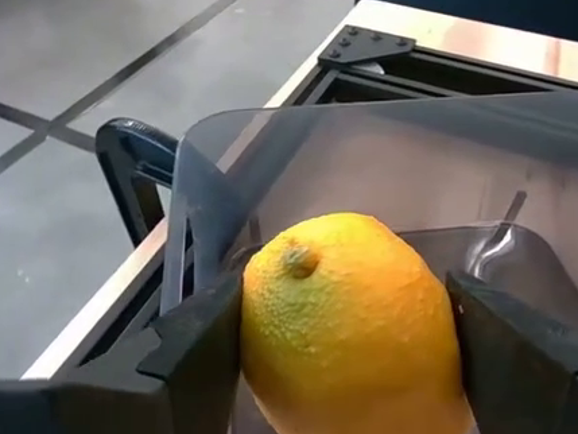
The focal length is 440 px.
Need to know the nearer one: point <511, 55> or point <182, 143>.
Answer:
Point <182, 143>
depth check: point <332, 270> beyond point <388, 68>? True or false?
Answer:
False
How far apart, point to point, are point <511, 55> and point <243, 298>?
Answer:
14.6 inches
quick check: point <369, 325> or point <82, 28> closer to cam?
Answer:
Point <369, 325>
Where along the depth axis is point <243, 298>, counting from the camera?
Answer:
3.7 inches
how far between point <182, 143> and point <388, 68>
Answer:
8.5 inches
